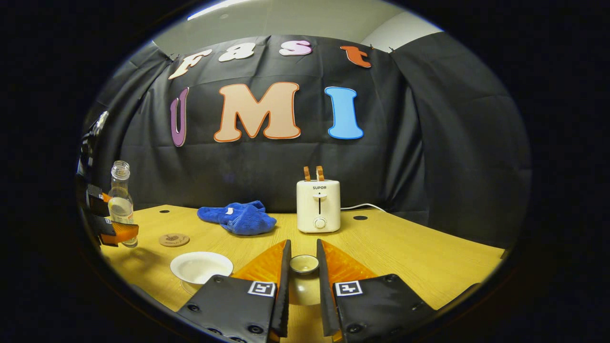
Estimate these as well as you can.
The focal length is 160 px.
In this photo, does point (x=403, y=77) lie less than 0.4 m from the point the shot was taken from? No.
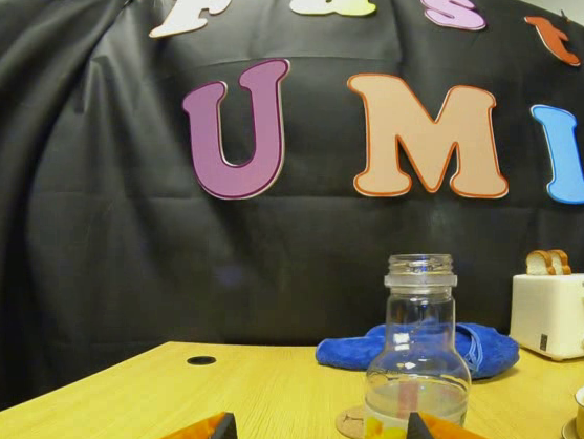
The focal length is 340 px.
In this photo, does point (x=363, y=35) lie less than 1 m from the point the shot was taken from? Yes.
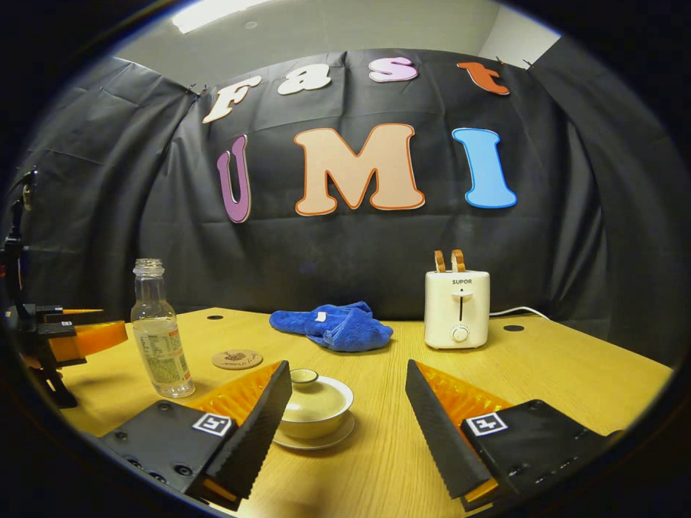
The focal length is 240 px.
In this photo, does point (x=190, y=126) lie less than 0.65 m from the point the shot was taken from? No.
